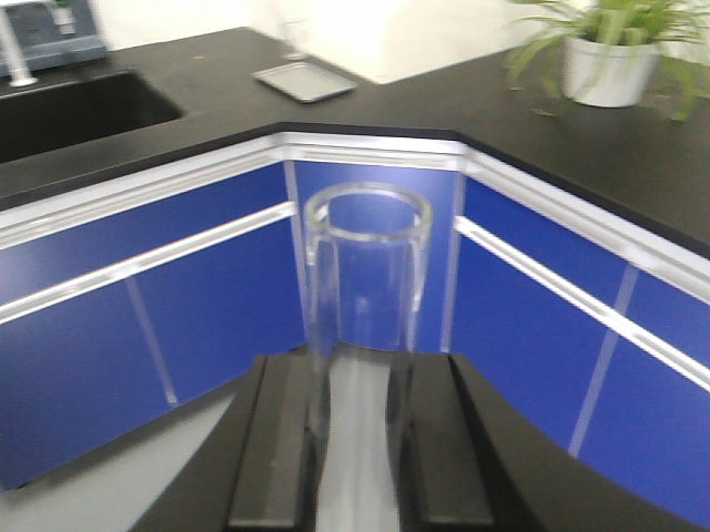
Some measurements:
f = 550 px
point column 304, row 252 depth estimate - 1304 mm.
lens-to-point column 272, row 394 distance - 103 mm.
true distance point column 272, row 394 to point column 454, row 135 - 1016 mm.
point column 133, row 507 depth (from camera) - 1283 mm.
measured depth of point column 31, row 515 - 1267 mm.
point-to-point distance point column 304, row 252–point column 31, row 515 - 871 mm.
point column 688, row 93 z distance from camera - 1072 mm.
